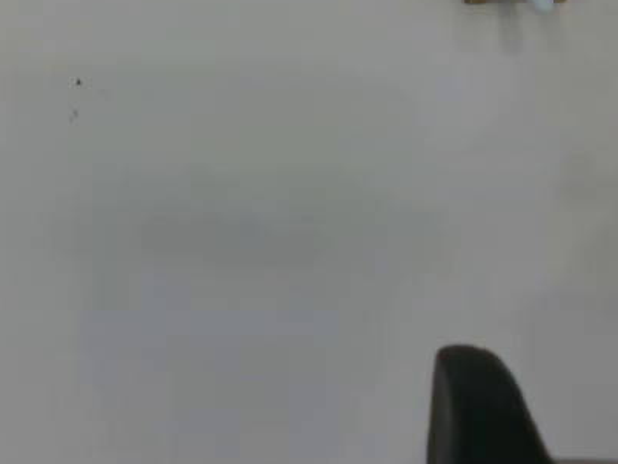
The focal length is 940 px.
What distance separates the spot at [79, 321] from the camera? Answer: 19.2 inches.
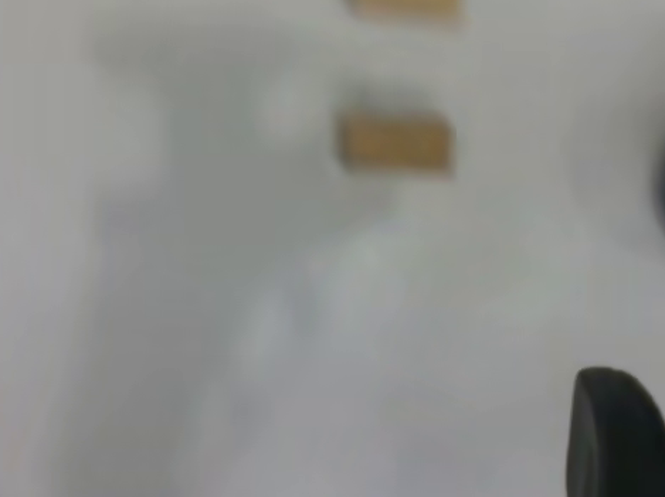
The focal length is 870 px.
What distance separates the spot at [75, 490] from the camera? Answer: 20.5 inches.
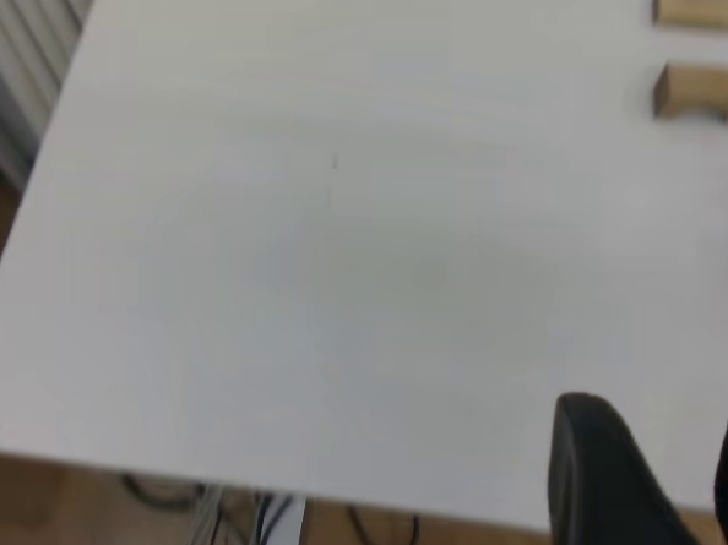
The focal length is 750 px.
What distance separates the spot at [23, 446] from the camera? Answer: 19.2 inches.
